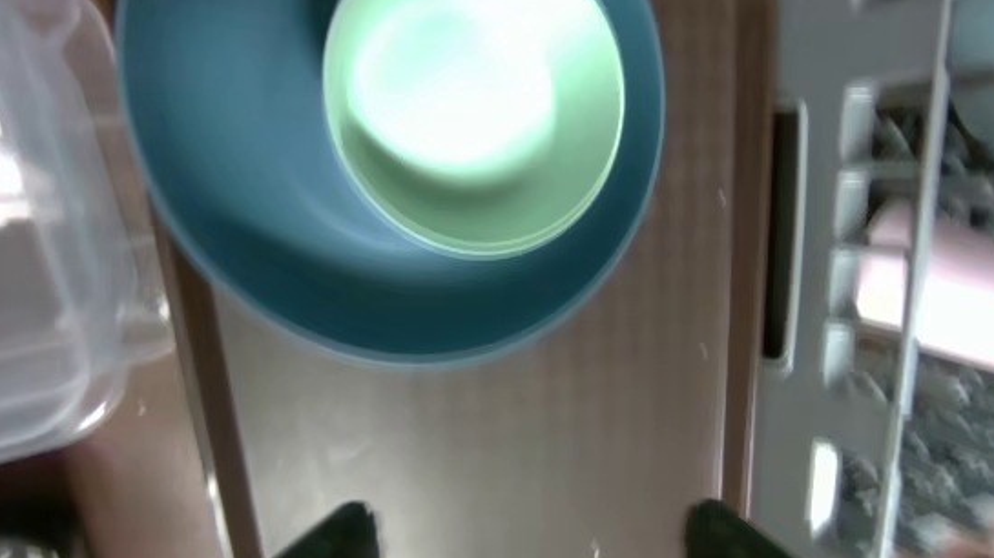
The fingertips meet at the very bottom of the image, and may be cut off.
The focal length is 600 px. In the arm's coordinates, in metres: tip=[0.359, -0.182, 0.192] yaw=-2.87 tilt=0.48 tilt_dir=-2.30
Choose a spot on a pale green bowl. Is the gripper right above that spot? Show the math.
Pale green bowl: pixel (475, 75)
Where the gripper would land: (364, 329)
Offset right in the image ≈ 0.057 m
Offset up in the image ≈ 0.107 m
Image right, in the arm's axes = (cos(yaw), sin(yaw)) = (cos(-2.87), sin(-2.87)) = (-0.963, -0.268)
Image up, in the arm's axes = (-sin(yaw), cos(yaw)) = (0.268, -0.963)
Move = offset right * image right + offset up * image up = 0.057 * (-0.963, -0.268) + 0.107 * (0.268, -0.963) = (-0.026, -0.118) m
Target = tip + move = (0.359, -0.182) + (-0.026, -0.118) = (0.333, -0.300) m
Length of the move = sqrt((-0.026)^2 + (-0.118)^2) = 0.121 m
Lined up (within 0.02 m)? 0.121 >= 0.02, so no
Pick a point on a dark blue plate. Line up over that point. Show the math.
Dark blue plate: pixel (276, 227)
Where the gripper would land: (364, 329)
Offset right in the image ≈ -0.030 m
Offset up in the image ≈ 0.040 m
Image right, in the arm's axes = (cos(yaw), sin(yaw)) = (cos(-2.87), sin(-2.87)) = (-0.963, -0.268)
Image up, in the arm's axes = (-sin(yaw), cos(yaw)) = (0.268, -0.963)
Move = offset right * image right + offset up * image up = -0.030 * (-0.963, -0.268) + 0.040 * (0.268, -0.963) = (0.040, -0.030) m
Target = tip + move = (0.359, -0.182) + (0.040, -0.030) = (0.399, -0.212) m
Length of the move = sqrt(0.040^2 + (-0.030)^2) = 0.050 m
Lined up already (within 0.02 m)? 0.050 >= 0.02, so no
